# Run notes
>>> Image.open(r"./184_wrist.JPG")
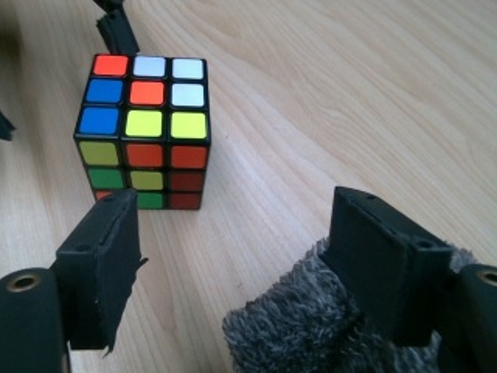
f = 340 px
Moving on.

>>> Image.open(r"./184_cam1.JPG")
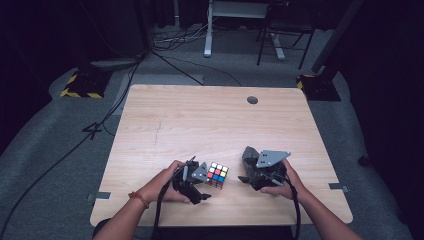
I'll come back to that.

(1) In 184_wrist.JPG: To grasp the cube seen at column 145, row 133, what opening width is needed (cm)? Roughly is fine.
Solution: The cube seen at column 145, row 133 is approximately 6 centimetres in width.
